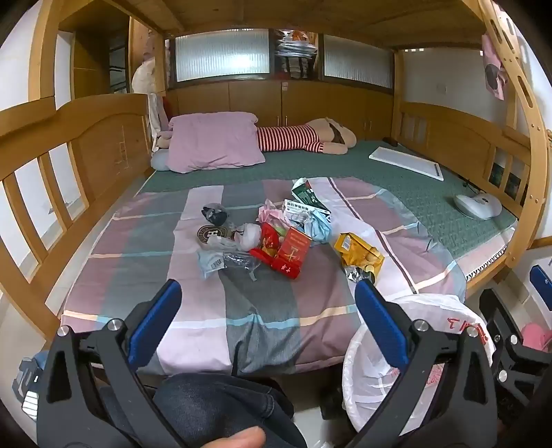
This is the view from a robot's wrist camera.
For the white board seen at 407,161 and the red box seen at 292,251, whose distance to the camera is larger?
The white board is farther.

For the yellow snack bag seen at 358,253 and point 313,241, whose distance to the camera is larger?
Point 313,241 is farther.

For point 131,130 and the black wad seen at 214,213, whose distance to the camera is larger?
Point 131,130 is farther.

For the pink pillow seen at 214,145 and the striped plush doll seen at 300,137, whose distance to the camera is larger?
The striped plush doll is farther.

